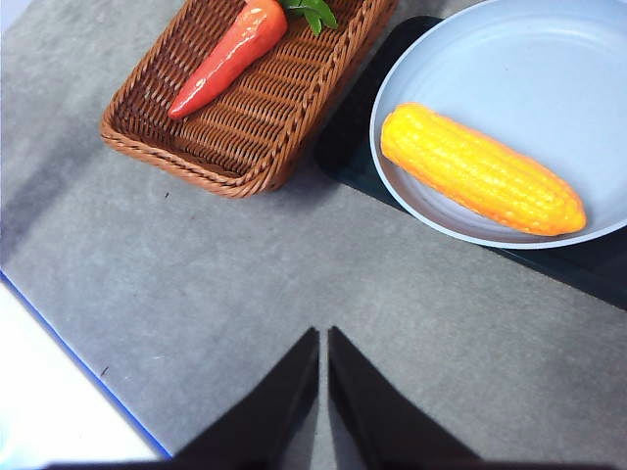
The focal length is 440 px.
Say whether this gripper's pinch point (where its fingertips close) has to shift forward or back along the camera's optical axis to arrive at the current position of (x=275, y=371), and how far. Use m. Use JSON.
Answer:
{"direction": "back", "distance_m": 0.030}

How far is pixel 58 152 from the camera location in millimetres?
481

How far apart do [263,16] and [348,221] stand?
7.74 inches

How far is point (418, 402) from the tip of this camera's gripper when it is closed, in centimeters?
16.5

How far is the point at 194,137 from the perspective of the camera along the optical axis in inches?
15.67

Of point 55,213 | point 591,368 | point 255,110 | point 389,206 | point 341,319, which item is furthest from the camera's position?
point 55,213

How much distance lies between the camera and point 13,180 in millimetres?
490

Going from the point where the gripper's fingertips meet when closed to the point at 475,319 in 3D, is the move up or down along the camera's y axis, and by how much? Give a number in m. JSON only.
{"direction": "down", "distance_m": 0.023}

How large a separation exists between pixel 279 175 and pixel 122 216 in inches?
7.22

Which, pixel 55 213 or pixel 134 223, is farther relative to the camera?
pixel 55 213

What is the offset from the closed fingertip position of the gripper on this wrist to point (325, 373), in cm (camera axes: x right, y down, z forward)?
(0.2, 5.9, 15.7)

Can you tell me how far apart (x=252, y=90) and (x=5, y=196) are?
1.016 feet

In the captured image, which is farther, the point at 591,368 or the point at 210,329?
the point at 210,329

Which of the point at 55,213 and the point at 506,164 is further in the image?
the point at 55,213

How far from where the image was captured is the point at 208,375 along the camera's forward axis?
0.315 meters

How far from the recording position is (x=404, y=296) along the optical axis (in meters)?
0.289

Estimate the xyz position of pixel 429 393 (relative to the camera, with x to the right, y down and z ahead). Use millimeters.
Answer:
(64, 94, 261)

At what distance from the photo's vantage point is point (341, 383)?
0.088 m

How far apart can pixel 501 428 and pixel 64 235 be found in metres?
0.404

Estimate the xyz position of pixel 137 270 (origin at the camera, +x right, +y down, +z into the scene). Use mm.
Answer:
(-156, 32, 377)

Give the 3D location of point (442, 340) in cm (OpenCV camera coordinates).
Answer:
(7.4, 6.5, 27.1)

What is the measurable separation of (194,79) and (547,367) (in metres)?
0.350

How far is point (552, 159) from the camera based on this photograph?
28.6cm

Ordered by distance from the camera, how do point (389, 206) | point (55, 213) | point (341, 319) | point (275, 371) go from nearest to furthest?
point (275, 371), point (341, 319), point (389, 206), point (55, 213)

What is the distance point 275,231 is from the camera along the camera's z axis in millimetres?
344

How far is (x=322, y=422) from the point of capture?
27.6cm

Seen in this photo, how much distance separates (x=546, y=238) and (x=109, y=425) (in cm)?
32.5
